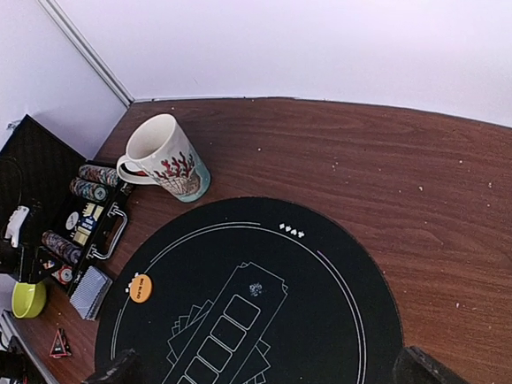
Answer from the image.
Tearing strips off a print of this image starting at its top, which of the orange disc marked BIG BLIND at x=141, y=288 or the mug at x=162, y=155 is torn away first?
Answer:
the mug
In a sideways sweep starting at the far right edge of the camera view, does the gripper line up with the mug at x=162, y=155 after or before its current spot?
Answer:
after
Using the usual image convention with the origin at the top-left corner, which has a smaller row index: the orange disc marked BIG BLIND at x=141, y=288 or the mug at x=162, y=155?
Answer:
the mug
